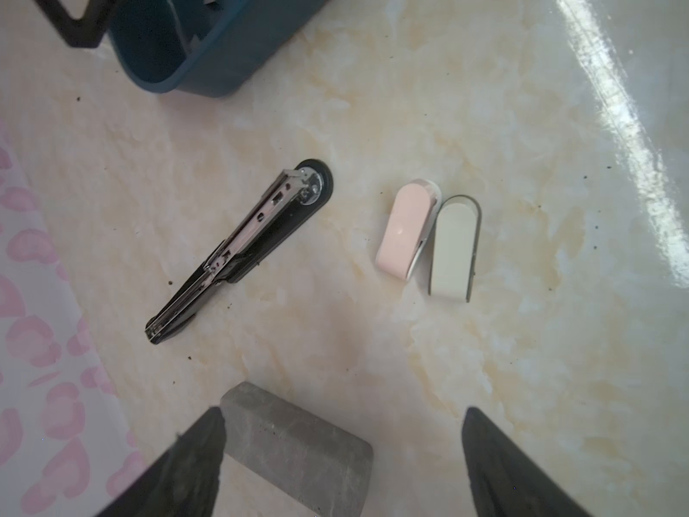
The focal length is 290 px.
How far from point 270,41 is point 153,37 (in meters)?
0.115

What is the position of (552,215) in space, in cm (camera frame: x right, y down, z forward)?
(13.0, -2.5, 18.2)

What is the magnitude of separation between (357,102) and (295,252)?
0.128 m

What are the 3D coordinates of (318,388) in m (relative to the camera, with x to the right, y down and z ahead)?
(-0.026, 0.119, 0.283)

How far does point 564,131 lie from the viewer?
0.565 ft

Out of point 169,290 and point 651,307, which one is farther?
point 169,290

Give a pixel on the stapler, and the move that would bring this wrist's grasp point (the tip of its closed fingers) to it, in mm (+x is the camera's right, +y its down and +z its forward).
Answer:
(246, 241), offset (-84, -64, 159)

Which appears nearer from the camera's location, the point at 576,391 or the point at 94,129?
the point at 576,391

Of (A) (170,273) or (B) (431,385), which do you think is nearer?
(B) (431,385)

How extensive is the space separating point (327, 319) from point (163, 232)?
0.733ft

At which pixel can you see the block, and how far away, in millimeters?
(296, 443), 261 millimeters

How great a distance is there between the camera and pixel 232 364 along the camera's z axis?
0.328 metres

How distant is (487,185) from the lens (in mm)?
194

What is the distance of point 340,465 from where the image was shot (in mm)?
245

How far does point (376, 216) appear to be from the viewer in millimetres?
229

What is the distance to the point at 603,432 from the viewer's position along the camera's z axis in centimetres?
19.2

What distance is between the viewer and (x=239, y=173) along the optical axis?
0.276 meters

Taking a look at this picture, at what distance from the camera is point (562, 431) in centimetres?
20.2

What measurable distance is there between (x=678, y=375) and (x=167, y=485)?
25.9 centimetres
